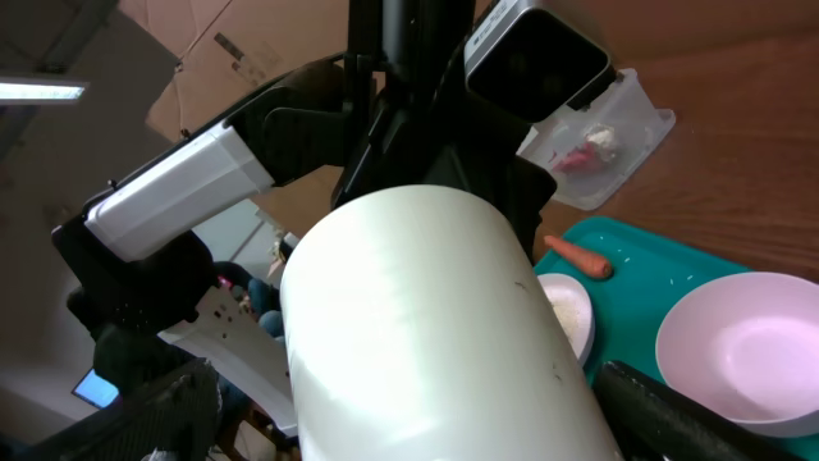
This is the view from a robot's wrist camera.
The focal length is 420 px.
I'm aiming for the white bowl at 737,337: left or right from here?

right

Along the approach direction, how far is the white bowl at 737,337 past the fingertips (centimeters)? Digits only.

19

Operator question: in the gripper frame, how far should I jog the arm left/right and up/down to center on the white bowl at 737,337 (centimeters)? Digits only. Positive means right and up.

26, -14

